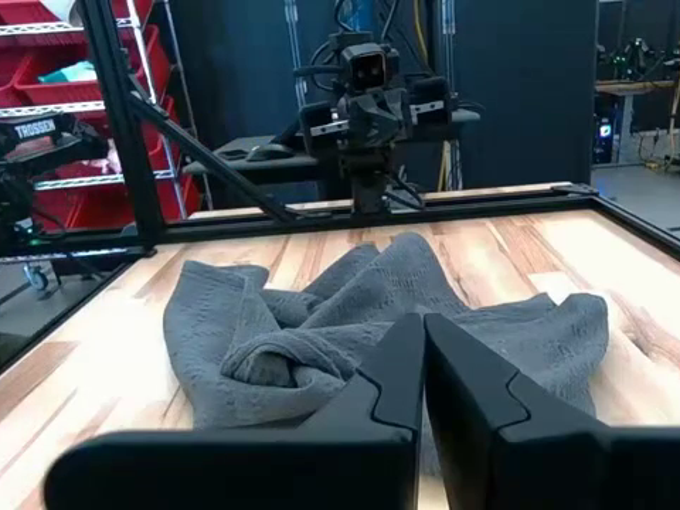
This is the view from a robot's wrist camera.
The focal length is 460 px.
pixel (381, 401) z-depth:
6 centimetres
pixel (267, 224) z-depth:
79 centimetres
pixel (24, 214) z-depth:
74 centimetres
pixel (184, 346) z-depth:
40 centimetres
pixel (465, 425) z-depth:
7 centimetres
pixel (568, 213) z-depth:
72 centimetres
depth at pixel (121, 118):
73 centimetres
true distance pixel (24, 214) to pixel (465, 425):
84 centimetres
